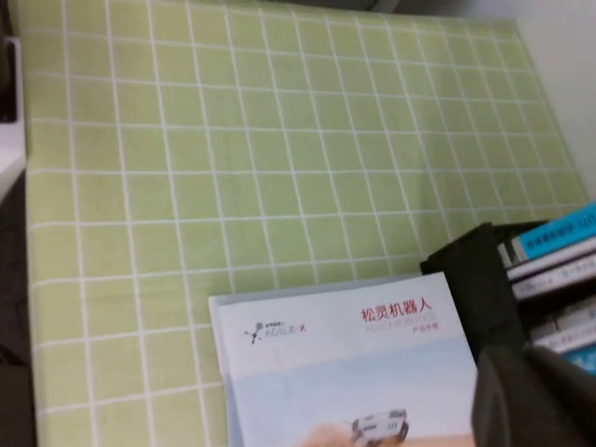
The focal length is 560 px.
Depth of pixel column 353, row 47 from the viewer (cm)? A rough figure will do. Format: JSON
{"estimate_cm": 63}

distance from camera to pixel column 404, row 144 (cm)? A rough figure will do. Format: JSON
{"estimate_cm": 60}

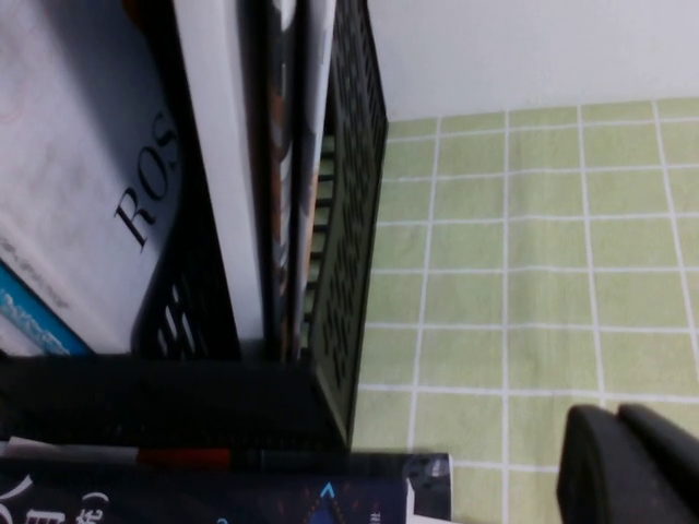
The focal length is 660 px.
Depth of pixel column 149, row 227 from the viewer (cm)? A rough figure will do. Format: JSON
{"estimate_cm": 32}

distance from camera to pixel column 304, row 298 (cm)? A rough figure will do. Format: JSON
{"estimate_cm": 30}

